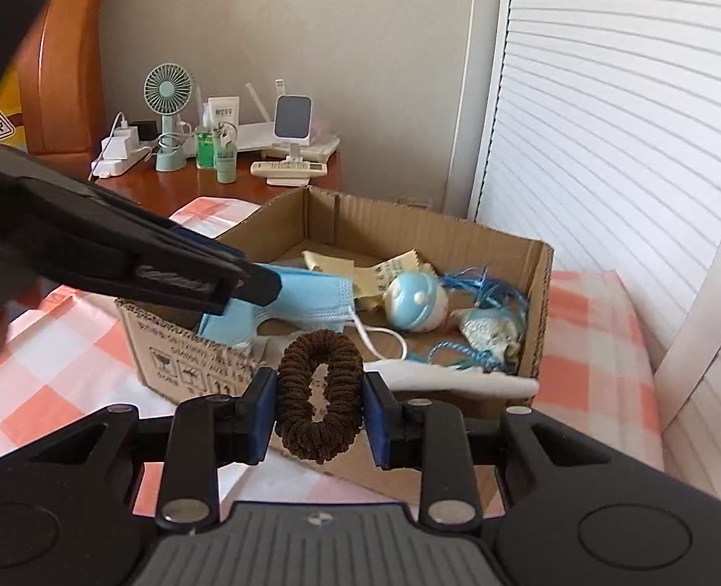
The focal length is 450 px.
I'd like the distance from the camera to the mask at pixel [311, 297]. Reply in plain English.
Estimated at 327 millimetres.
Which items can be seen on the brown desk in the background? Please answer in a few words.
Fan, green bottle, tubes, white power adapter, device on a stand
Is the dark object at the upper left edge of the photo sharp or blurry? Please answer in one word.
Blurry
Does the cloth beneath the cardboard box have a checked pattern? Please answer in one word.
Yes
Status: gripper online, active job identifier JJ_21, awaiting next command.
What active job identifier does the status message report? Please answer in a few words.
JJ_21
